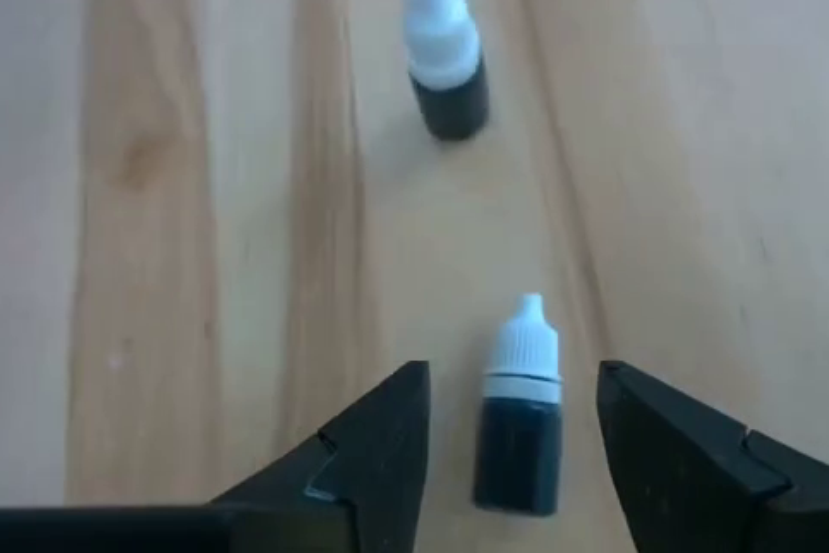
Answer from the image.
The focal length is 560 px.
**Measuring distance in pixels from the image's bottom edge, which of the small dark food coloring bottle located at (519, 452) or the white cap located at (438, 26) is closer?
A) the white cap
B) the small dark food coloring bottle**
B

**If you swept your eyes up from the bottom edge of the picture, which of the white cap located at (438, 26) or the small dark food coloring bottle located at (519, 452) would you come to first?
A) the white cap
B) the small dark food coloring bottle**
B

